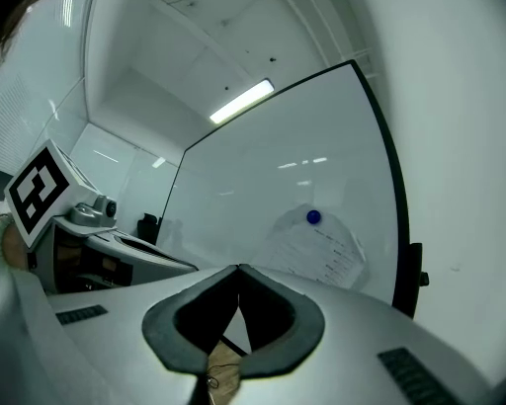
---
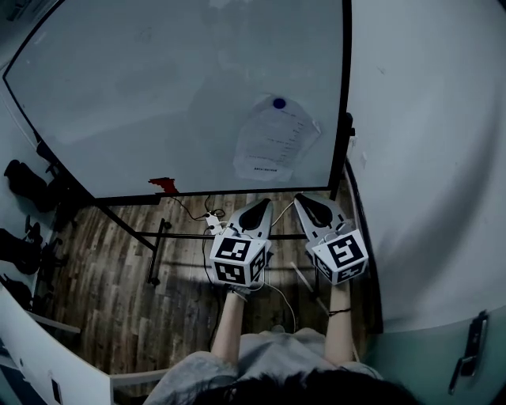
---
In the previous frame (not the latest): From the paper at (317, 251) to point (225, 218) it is 12.3 in.
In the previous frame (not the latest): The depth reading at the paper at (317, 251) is 11.6 in.
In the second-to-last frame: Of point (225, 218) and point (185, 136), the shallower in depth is point (225, 218).
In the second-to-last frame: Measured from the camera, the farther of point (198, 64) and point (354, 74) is point (198, 64).
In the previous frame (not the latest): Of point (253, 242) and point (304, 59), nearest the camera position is point (253, 242).
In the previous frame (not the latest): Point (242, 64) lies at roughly 62.8 in from the camera.
